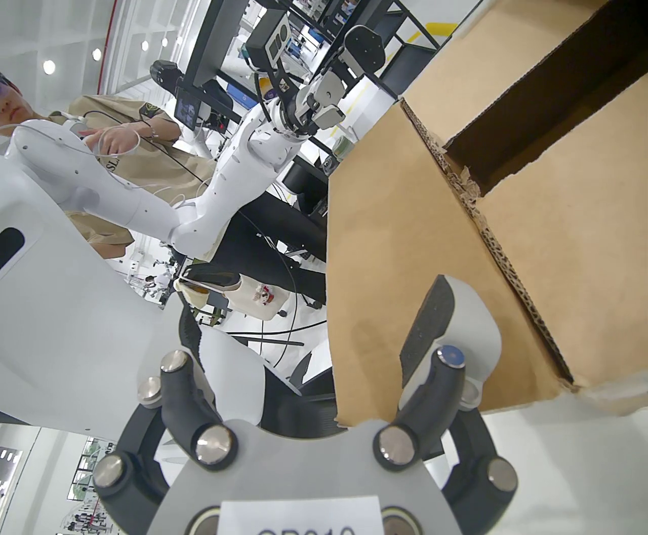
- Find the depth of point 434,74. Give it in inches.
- 9.2 in
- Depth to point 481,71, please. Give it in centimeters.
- 18.3 cm
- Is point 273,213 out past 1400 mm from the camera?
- No
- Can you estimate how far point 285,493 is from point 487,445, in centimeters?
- 6.1 cm
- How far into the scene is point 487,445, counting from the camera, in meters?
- 0.070 m
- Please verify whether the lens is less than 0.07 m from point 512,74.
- No
